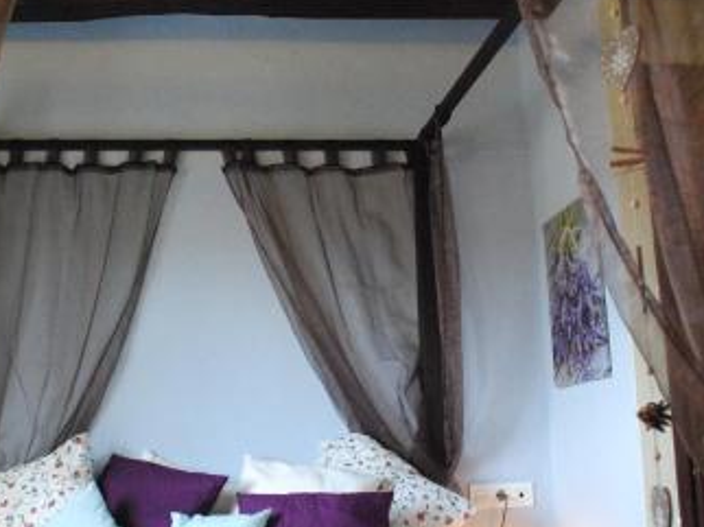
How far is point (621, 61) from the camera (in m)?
1.271
